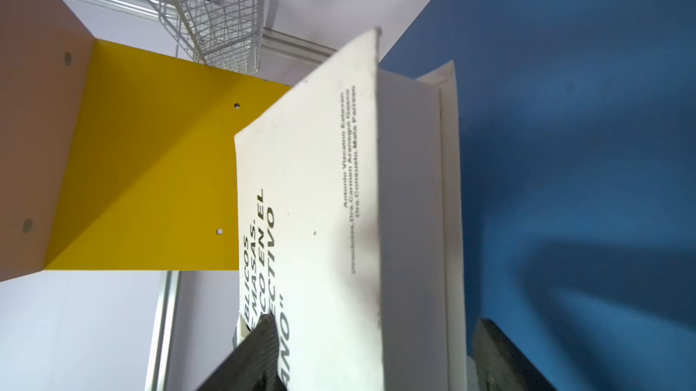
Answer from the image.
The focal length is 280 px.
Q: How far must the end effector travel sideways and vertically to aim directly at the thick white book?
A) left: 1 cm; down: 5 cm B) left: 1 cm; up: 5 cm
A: B) left: 1 cm; up: 5 cm
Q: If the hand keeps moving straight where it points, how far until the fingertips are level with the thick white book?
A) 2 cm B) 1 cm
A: A) 2 cm
